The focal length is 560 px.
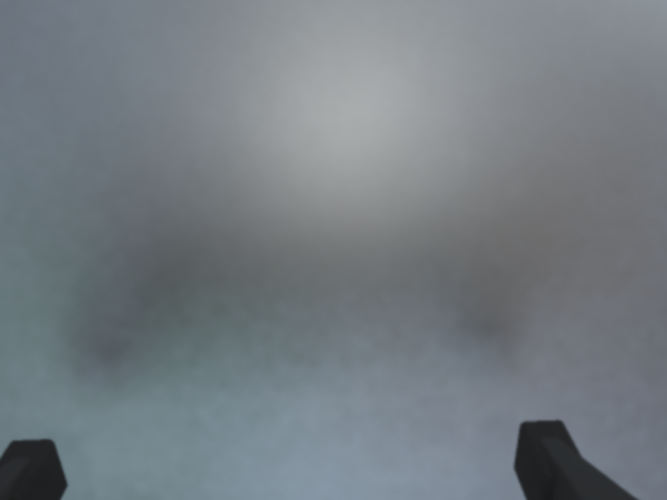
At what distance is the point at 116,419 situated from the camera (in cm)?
14.2

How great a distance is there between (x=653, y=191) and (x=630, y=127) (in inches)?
0.63

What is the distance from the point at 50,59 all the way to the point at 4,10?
11 millimetres

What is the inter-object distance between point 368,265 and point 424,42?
0.158 ft

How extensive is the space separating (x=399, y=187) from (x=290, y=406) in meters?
0.06

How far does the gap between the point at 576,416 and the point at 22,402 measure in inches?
5.49

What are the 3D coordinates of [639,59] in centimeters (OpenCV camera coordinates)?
(5.9, -3.7, 10.9)

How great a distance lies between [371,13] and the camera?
104 millimetres

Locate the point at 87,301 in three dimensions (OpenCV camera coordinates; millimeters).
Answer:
(-55, 12, 127)

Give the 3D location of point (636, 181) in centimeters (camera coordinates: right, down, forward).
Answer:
(6.4, -1.5, 12.0)

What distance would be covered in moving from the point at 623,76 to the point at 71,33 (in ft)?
0.35

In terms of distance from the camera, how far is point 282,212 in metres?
0.12

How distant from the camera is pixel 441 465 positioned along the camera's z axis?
0.500ft

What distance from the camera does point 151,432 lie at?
14.4 centimetres

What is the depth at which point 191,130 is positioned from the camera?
0.11 m

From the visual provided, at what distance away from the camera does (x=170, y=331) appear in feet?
0.43

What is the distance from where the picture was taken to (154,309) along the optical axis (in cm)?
12.9

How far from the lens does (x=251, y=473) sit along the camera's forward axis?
0.15 m
